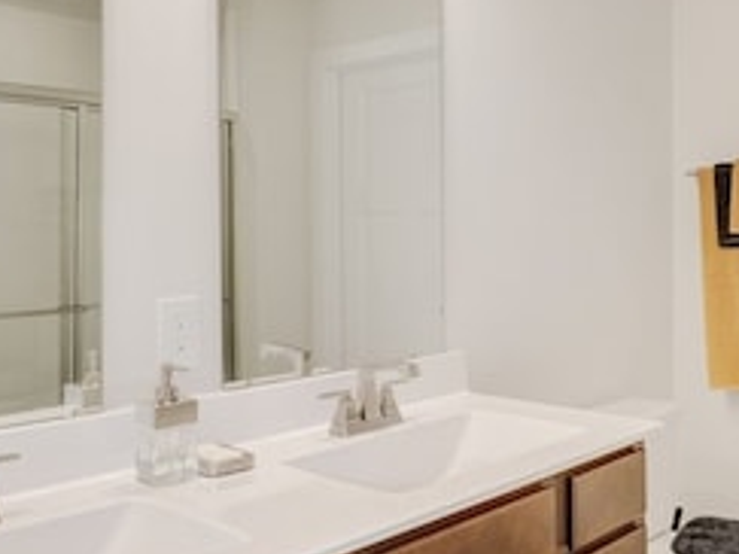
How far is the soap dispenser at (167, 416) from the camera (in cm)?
138.8
